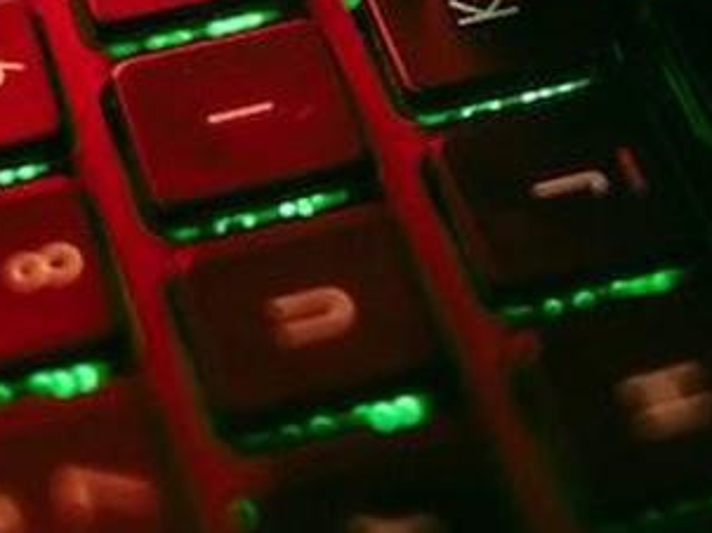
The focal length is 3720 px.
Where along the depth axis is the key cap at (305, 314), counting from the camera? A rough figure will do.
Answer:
about 0.22 meters
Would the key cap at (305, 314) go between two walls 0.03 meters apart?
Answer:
yes
